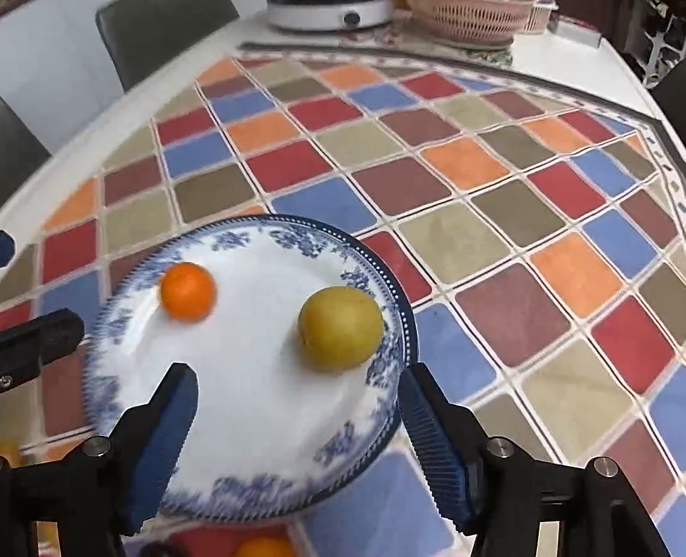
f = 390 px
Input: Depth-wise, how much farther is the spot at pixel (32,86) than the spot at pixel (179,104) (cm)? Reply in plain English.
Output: Something like 21.5 cm.
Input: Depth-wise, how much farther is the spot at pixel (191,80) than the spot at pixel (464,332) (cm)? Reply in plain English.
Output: Something like 25.7 cm.
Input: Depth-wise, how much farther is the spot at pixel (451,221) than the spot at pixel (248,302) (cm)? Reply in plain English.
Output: Something like 4.6 cm.
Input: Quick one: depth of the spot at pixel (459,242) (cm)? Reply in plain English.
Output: That's 29.4 cm.
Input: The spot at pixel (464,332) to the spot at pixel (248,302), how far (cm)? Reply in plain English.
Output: About 14.6 cm.
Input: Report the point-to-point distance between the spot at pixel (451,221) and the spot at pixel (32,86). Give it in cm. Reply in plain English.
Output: The distance is about 104.3 cm.
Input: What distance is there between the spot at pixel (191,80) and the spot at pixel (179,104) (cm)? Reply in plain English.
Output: approx 8.0 cm
